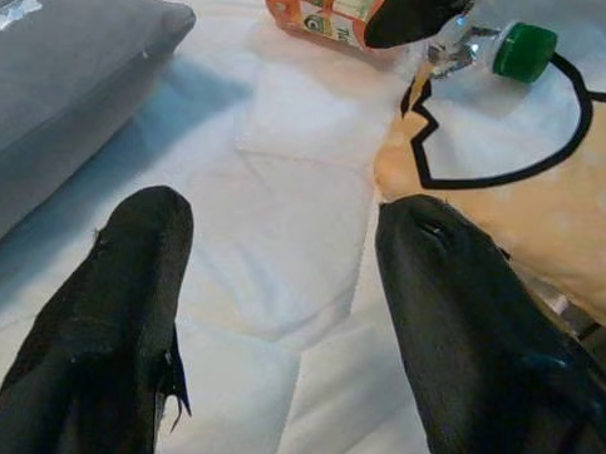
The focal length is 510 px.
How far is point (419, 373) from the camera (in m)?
0.080
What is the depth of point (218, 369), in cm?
27.8
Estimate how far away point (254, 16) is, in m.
0.417
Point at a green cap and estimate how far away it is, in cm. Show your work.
Pixel: (525, 53)
Opposite edges: (512, 78), (538, 27)
Span in the image = sqrt((538 - 512)^2 + (78 - 27)^2) = 57 px
Actual span ≈ 2.9 cm
Distance = focal length * actual span / span in the image = 510 * 2.9 / 57 = 25.9 cm
